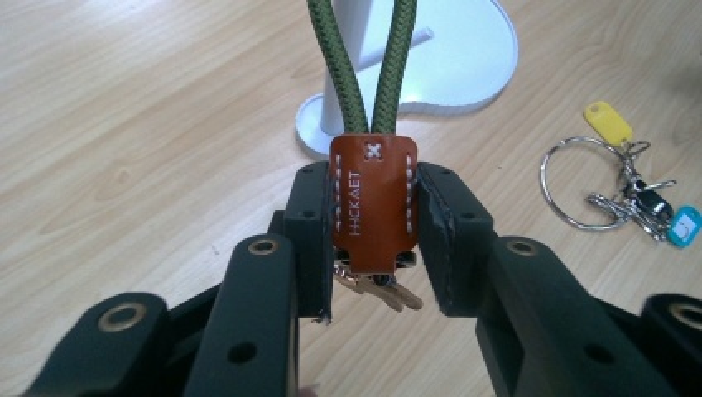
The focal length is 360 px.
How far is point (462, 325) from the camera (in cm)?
26.2
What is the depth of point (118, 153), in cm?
26.8
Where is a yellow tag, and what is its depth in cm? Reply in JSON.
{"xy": [603, 118], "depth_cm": 33.7}
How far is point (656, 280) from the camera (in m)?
0.296
